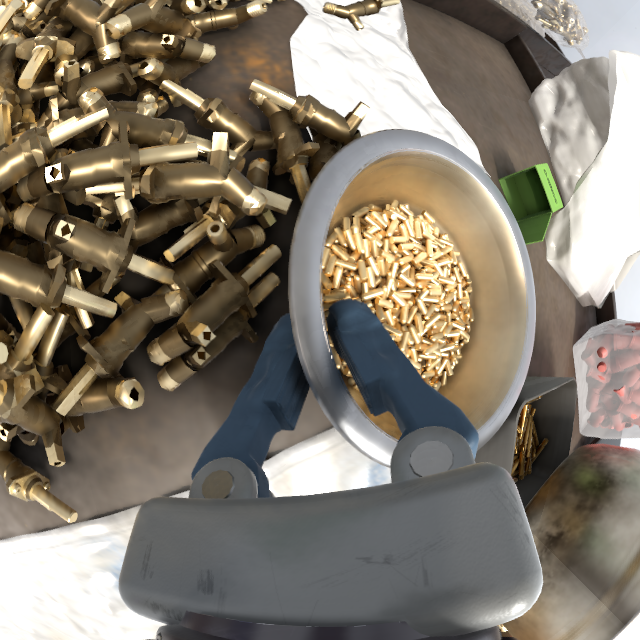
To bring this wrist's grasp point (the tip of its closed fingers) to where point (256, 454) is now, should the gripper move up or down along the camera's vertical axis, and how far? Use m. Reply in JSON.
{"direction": "down", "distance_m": 0.035}

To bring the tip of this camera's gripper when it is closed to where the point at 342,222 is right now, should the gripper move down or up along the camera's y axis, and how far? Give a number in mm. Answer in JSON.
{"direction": "up", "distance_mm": 49}

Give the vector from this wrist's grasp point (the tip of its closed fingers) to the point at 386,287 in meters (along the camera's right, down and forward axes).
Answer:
(0.026, -0.017, 0.011)

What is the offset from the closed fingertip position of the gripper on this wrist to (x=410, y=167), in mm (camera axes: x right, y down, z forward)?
(40, -74, 9)

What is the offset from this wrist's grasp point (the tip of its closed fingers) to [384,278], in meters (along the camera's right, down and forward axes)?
(0.027, -0.022, 0.019)

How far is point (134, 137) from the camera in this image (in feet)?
0.29

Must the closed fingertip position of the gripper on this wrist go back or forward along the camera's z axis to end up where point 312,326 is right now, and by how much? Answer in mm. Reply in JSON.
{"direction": "back", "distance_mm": 29}

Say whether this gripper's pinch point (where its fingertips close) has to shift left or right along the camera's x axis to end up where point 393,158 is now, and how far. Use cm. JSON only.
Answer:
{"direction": "right", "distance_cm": 2.9}

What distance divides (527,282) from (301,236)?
0.450ft

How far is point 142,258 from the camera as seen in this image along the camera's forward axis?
104mm

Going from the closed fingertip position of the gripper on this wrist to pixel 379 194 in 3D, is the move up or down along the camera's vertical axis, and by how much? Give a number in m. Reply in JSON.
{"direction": "up", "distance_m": 0.064}

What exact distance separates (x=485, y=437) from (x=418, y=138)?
0.463 feet

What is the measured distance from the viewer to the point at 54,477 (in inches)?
3.97

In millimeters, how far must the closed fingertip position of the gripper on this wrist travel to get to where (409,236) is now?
66

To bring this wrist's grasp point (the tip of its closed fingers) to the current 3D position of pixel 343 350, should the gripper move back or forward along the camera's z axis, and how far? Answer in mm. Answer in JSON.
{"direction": "back", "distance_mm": 22}

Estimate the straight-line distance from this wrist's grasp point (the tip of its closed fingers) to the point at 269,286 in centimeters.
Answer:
3.5

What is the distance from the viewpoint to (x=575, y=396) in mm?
185

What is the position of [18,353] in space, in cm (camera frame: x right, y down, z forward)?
(-10.3, 1.1, 7.3)

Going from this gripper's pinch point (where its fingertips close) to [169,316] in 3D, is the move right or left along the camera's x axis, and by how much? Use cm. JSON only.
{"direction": "left", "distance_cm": 6.0}

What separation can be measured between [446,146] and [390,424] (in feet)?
0.42
